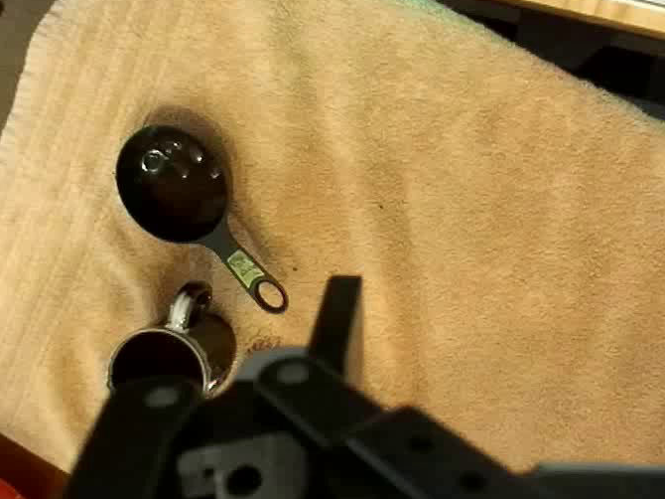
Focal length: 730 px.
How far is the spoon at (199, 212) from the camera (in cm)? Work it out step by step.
Actual size ≈ 16.9 cm
Edges: (126, 143), (286, 293)
Apparent size = √((286 - 126)² + (293 - 143)²) = 219 px
Distance = focal length × actual size / apparent size = 730 × 16.9 / 219 = 56.3 cm
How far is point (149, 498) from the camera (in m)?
0.087
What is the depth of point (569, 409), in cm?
58.0
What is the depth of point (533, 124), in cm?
55.7
